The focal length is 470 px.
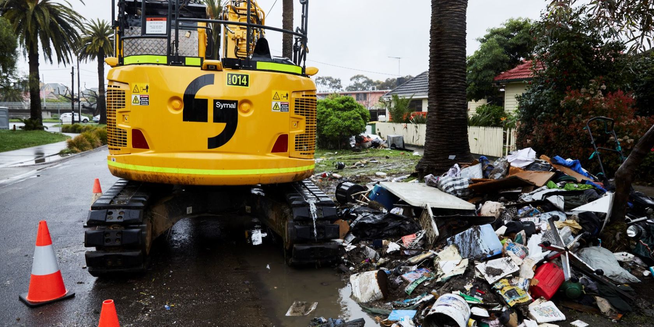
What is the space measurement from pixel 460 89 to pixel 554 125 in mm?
2825

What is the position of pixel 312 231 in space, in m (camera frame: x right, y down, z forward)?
(-0.17, 0.78, 5.39)

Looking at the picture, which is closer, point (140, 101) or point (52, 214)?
point (140, 101)

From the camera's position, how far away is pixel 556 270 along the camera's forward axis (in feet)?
14.7

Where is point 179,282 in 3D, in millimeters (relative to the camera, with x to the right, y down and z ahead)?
(-1620, 1304, 5172)

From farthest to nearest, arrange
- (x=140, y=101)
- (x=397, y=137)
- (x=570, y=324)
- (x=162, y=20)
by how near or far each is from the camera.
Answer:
(x=397, y=137) → (x=162, y=20) → (x=140, y=101) → (x=570, y=324)

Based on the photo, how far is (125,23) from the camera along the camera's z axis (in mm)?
6754

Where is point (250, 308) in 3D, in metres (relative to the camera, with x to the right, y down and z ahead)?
(-0.73, 1.38, 4.46)

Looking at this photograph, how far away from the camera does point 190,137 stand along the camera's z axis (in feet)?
16.6

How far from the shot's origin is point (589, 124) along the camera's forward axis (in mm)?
9539

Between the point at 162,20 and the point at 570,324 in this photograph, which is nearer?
the point at 570,324

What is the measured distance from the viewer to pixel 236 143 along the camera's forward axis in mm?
5137

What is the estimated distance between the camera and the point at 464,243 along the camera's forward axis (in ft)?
17.0

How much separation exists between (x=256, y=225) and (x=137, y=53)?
10.6 feet

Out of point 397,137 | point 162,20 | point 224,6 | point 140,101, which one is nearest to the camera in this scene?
point 140,101

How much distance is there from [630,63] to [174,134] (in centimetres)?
932

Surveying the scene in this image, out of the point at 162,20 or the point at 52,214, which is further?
the point at 52,214

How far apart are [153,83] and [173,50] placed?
0.86 metres

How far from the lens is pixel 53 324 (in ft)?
13.5

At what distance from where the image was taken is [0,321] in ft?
13.6

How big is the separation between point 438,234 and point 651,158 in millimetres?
6577

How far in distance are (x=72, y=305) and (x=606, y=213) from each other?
588 cm

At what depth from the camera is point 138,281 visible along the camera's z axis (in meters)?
5.16
